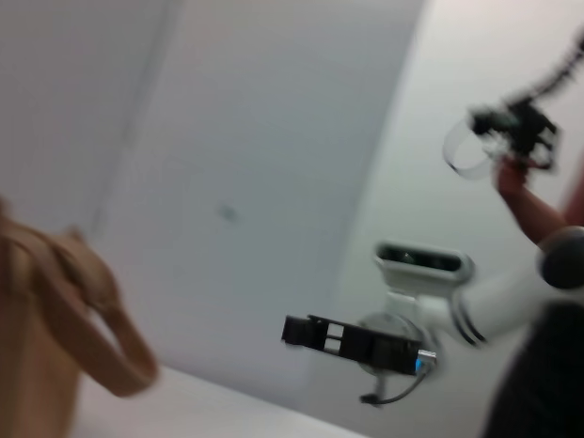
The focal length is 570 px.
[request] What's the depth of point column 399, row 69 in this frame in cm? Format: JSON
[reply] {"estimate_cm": 96.4}
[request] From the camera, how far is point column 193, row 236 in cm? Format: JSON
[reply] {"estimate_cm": 98.6}
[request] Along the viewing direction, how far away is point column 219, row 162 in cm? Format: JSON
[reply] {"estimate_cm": 97.9}
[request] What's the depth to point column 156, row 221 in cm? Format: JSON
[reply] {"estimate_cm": 98.6}
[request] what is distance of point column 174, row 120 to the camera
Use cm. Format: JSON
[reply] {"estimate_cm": 97.3}
